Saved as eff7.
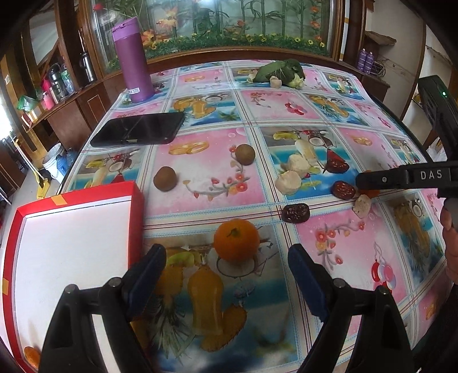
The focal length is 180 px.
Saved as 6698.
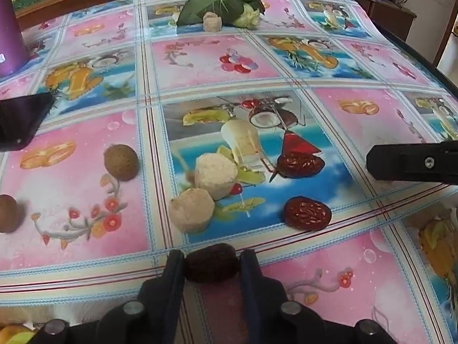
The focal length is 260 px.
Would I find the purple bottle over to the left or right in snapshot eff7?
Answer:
left
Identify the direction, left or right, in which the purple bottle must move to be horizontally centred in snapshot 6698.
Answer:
right
